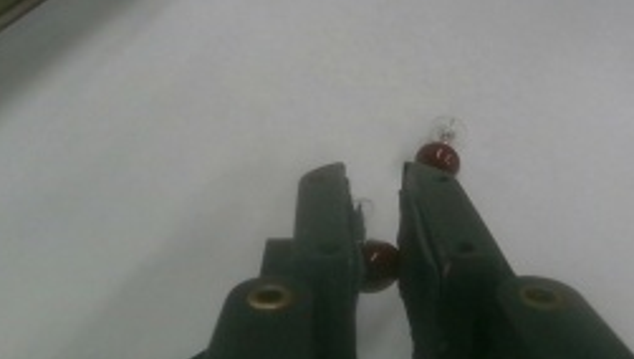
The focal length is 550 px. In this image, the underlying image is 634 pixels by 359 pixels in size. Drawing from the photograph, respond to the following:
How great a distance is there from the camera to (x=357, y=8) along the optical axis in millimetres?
173

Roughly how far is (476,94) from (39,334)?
0.128 m

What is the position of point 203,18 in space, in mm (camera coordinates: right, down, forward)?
(-34, -47, 161)

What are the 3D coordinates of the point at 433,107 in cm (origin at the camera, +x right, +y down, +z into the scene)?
(3.3, -2.1, 15.6)

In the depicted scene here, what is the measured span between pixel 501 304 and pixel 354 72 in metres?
0.104

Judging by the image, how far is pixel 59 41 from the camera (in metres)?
0.149

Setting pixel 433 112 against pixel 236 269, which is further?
pixel 433 112

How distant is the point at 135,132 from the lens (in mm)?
138

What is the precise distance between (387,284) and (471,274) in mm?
34

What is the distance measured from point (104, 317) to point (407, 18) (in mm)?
124

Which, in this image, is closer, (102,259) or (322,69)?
(102,259)

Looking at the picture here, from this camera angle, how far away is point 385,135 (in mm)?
149

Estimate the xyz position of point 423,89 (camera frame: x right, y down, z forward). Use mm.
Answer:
(31, -26, 159)

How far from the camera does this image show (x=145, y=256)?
12.2 cm

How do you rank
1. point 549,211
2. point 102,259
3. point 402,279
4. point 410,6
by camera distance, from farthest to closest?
point 410,6 > point 549,211 > point 102,259 > point 402,279

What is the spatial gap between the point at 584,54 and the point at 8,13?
0.174 meters

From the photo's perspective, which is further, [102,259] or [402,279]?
[102,259]

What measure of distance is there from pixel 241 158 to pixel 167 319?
4.4 centimetres

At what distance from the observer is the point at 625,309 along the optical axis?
0.133m

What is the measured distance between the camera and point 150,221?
0.127 meters

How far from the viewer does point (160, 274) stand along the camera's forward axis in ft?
0.396

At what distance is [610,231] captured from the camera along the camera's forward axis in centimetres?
14.4

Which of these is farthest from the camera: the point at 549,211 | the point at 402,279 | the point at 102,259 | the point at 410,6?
the point at 410,6
